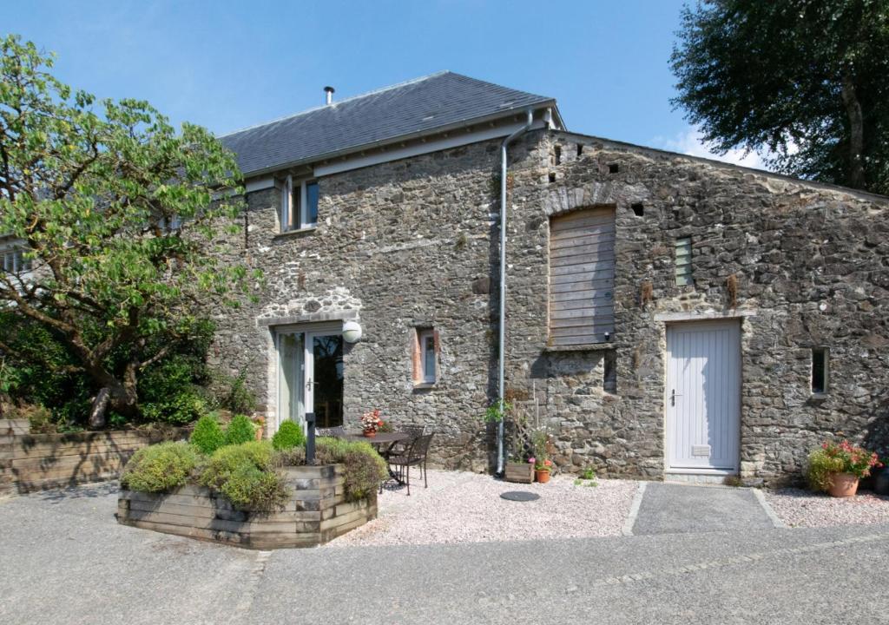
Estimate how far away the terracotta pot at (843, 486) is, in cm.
661.7
